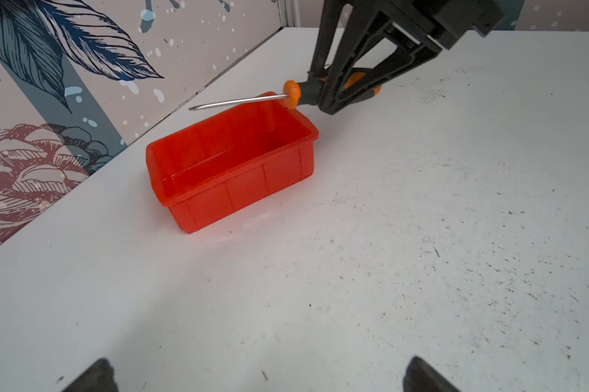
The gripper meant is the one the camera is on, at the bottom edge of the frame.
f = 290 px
end effector approach offset of the screwdriver	16.5 centimetres
EE vertical move in image to aim at the screwdriver	Up
required lateral move for the screwdriver	Right
